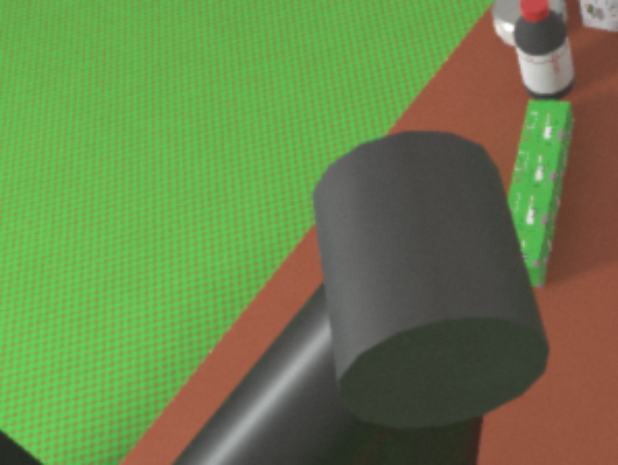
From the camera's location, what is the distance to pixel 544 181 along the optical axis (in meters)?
1.09

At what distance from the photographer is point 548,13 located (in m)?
1.11

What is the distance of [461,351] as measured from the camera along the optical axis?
0.51 m

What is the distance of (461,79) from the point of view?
125.2 cm

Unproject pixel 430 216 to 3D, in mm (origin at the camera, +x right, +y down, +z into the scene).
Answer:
(57, -7, 519)

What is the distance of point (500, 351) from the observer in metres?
0.52

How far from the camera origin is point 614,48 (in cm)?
121.0

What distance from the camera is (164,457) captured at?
1102 mm

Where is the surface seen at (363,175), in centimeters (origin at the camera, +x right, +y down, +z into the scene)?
(2.7, -2.8, 54.4)

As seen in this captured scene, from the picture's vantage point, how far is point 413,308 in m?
0.49

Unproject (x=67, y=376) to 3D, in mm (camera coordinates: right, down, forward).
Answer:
(-474, 282, 2290)

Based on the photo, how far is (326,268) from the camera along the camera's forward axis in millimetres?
549
